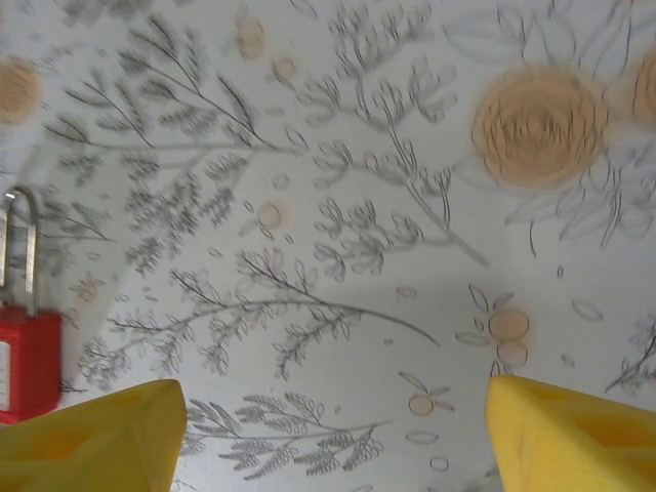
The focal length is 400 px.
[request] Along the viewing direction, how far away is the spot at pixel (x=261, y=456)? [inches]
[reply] 6.4 in
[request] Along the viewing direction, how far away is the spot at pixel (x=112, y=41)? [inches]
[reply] 6.5 in
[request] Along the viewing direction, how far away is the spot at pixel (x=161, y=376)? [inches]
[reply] 6.8 in
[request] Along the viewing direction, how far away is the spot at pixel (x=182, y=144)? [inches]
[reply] 6.4 in
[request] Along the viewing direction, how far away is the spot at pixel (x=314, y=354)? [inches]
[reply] 6.1 in
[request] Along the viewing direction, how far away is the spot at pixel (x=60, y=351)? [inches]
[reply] 7.3 in
